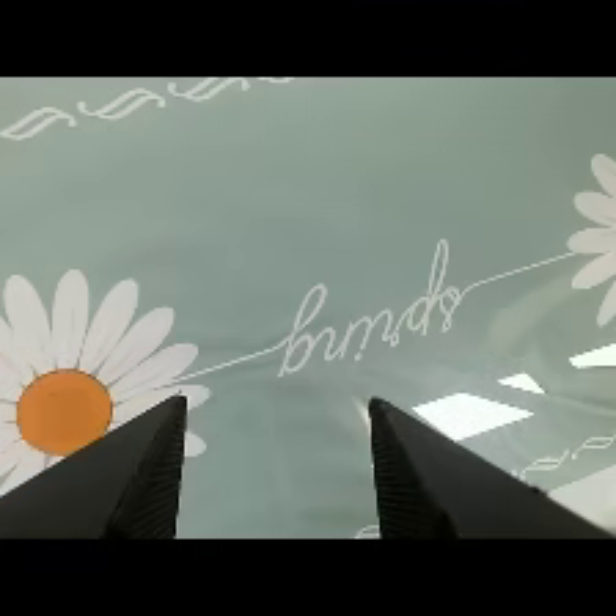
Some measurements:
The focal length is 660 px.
**Along the camera's viewing axis, how much farther is the surface at (x=380, y=155) than the surface at (x=17, y=166)?
A. 73 millimeters
B. 27 millimeters
C. 17 millimeters
D. 44 millimeters**
D. 44 millimeters

**Along the camera's viewing axis, how much farther is the surface at (x=554, y=328) than the surface at (x=408, y=122)?
A. 53 millimeters
B. 115 millimeters**
A. 53 millimeters

**Along the camera's viewing axis, how much farther is the surface at (x=358, y=270) than the surface at (x=50, y=191)?
A. 94 millimeters
B. 49 millimeters**
B. 49 millimeters

**what is distance of the surface at (x=229, y=320) to the camera
A. 418 millimeters
B. 288 millimeters**
B. 288 millimeters

**From the surface at (x=408, y=122), how far is the surface at (x=229, y=320)?
A. 118 millimeters
B. 187 millimeters**
A. 118 millimeters

